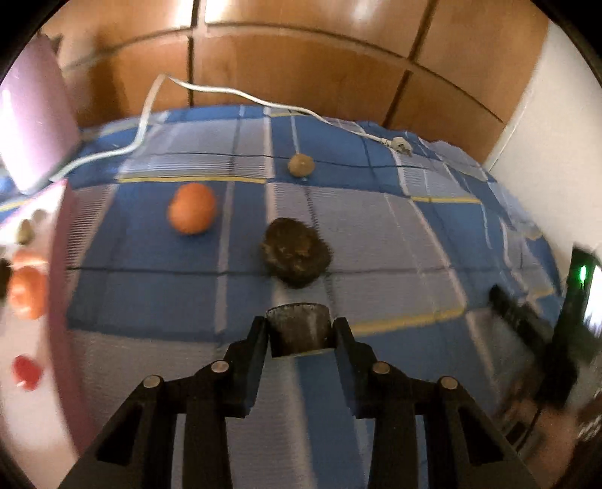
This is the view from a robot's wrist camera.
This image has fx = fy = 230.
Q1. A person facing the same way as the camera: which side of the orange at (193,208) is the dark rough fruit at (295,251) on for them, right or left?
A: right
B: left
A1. A

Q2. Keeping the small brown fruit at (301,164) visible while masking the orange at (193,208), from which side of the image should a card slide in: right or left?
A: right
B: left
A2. B

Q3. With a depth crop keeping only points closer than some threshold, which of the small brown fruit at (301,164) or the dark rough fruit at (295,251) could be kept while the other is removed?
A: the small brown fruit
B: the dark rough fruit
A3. B

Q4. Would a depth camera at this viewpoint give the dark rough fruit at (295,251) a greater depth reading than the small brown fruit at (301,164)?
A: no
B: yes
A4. A

